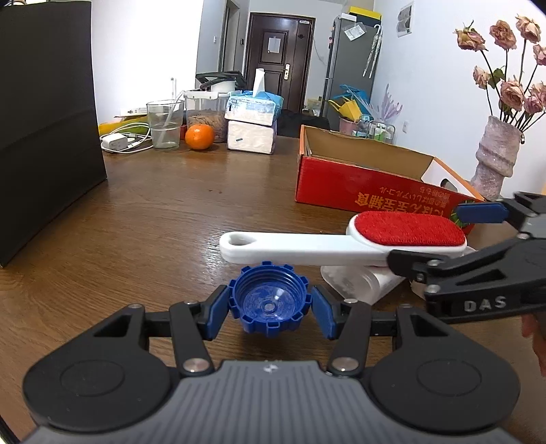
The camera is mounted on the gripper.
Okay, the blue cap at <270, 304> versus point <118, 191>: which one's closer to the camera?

blue cap at <270, 304>

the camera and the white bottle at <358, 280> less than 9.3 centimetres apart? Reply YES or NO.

NO

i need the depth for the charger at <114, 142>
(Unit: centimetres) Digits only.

47.7

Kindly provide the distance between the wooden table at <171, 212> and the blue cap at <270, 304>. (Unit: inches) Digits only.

8.4

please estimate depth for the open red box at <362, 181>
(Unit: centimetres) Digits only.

33.3

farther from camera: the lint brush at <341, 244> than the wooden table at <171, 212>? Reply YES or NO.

NO

